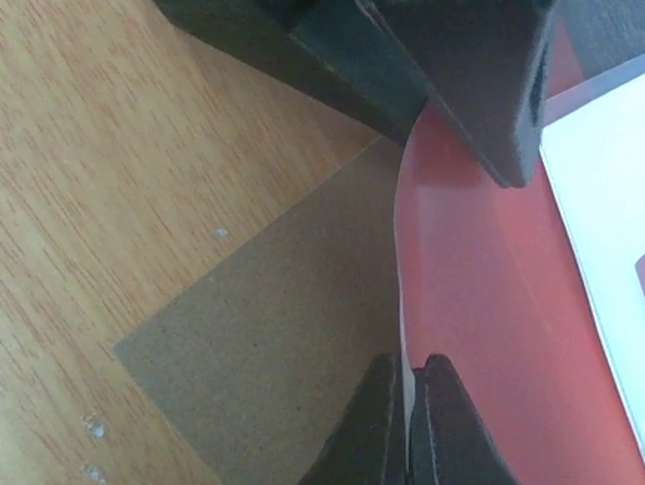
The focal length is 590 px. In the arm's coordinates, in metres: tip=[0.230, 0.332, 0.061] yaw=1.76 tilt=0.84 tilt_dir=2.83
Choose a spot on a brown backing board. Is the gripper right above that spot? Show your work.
Brown backing board: pixel (263, 347)
Where the gripper would land: (315, 372)
Gap right in the picture ≈ -0.012 m
Gap up in the picture ≈ 0.005 m
Picture right, in the arm's axes = (cos(yaw), sin(yaw)) = (cos(1.76), sin(1.76)) = (-0.188, 0.982)
Picture up, in the arm's axes = (-sin(yaw), cos(yaw)) = (-0.982, -0.188)
Move = gap right × picture right + gap up × picture up = -0.012 × (-0.188, 0.982) + 0.005 × (-0.982, -0.188) = (-0.003, -0.013) m
New position = tip + move = (0.230, 0.332) + (-0.003, -0.013) = (0.227, 0.319) m
Length of the move = √((-0.003)² + (-0.013)²) = 0.013 m
Lined up (within 0.02 m)? 0.013 < 0.02, so yes
